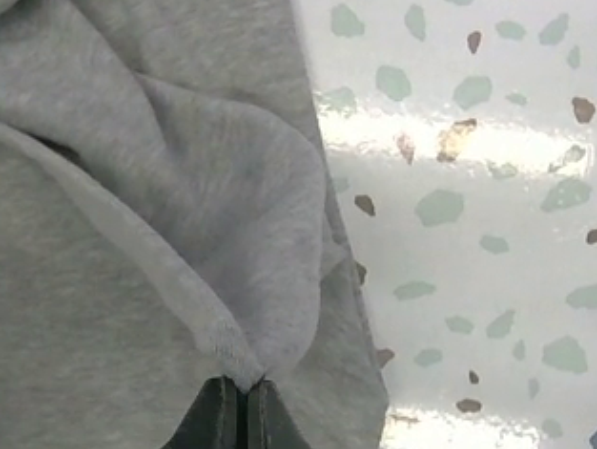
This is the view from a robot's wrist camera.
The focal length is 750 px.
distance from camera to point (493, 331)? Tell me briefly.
315 mm from the camera.
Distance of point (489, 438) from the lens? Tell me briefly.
Its depth is about 316 mm.
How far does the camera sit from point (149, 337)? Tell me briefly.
Somewhere near 310 mm.
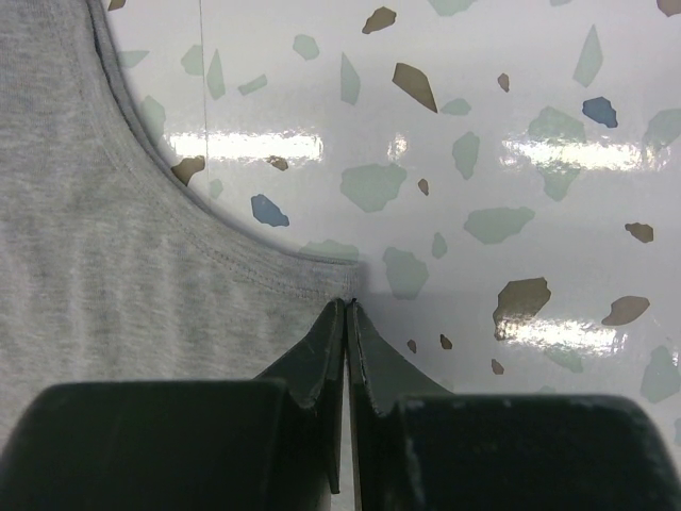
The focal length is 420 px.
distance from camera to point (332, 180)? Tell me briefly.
142 mm from the camera.
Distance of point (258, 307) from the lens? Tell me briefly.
Its depth is about 159 mm.
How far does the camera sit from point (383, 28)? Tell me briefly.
Somewhere near 127 mm.
